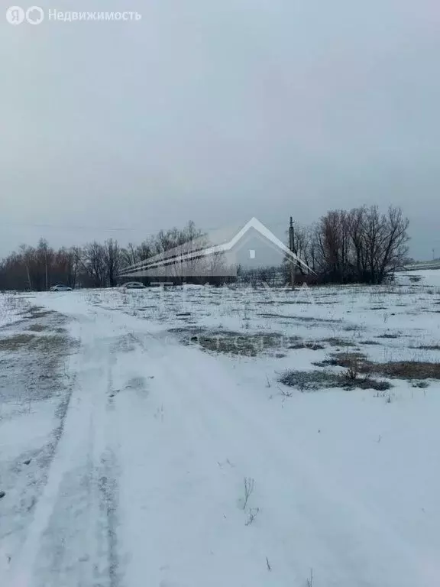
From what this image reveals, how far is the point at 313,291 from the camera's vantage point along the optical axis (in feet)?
94.1

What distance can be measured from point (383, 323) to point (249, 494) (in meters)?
10.1

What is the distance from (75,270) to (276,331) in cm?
6629

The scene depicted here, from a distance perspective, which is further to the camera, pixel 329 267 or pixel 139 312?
pixel 329 267

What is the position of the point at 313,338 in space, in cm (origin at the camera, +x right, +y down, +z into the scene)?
(238, 115, 916)

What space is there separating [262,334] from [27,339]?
645cm

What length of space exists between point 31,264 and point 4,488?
68.9 metres

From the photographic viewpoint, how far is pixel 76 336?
10141 mm

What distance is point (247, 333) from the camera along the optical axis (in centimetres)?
1011

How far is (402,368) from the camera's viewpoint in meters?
6.15

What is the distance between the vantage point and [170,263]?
55312 millimetres

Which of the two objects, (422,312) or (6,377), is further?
(422,312)

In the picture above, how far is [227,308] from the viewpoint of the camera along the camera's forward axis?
659 inches

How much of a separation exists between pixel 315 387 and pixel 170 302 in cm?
1713

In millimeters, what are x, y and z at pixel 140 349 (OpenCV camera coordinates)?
(-1799, 1266, 8133)

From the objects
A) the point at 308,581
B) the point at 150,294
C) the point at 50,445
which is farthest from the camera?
the point at 150,294

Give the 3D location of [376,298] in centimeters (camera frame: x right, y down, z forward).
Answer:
(855, 27, 1966)

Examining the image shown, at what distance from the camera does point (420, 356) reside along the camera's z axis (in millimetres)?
6969

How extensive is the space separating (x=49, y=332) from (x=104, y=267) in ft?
203

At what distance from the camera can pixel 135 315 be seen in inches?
593

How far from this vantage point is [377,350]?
25.3ft

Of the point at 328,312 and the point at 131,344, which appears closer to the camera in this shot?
the point at 131,344

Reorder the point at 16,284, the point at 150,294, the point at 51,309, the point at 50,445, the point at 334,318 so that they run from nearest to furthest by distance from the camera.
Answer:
the point at 50,445
the point at 334,318
the point at 51,309
the point at 150,294
the point at 16,284
